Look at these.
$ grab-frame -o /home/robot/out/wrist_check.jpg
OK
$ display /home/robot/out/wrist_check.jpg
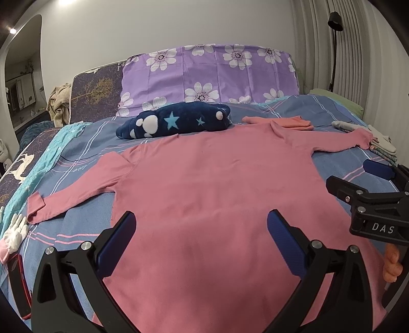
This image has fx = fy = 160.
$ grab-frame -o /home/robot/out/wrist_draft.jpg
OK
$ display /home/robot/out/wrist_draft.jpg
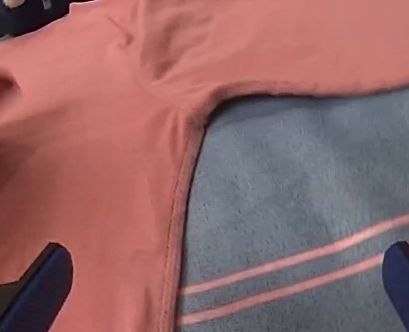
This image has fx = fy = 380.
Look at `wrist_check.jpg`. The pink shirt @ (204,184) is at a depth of 26 centimeters.
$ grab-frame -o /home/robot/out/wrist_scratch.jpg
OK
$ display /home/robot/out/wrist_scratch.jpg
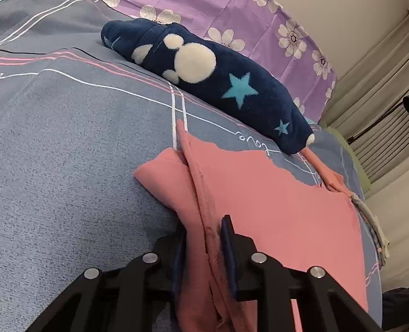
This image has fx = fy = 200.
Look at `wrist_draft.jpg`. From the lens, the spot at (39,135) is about 24 centimeters away.
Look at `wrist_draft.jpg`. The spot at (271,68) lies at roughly 22 centimeters from the camera.
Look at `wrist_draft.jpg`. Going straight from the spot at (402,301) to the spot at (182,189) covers 13 centimeters.
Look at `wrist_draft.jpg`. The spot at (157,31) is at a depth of 27 centimeters.
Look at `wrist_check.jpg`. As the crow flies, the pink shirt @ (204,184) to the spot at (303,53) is 176 centimeters.
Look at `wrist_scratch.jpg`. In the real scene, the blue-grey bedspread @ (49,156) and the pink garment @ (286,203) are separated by 21 centimeters, point to point.
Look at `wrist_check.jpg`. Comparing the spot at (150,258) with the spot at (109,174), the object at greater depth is the spot at (109,174).
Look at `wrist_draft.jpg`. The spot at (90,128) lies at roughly 23 centimeters from the camera.
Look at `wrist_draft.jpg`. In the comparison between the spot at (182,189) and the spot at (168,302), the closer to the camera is the spot at (168,302).
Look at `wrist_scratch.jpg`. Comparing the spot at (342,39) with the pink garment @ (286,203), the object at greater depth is the spot at (342,39).
